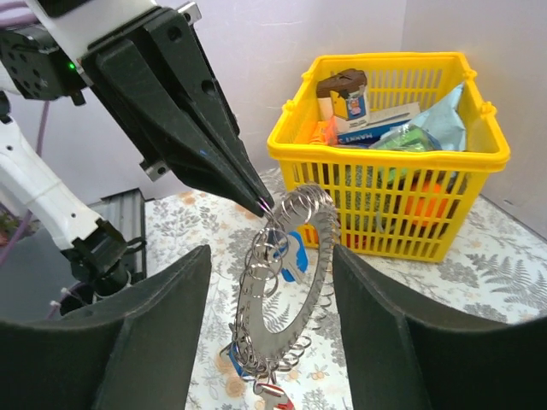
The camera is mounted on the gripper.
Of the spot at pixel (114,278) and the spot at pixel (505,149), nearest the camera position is the spot at pixel (505,149).
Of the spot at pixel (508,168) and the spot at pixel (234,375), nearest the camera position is the spot at pixel (234,375).
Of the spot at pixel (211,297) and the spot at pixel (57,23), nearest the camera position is the spot at pixel (57,23).
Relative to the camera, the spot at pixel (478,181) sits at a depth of 440 mm.
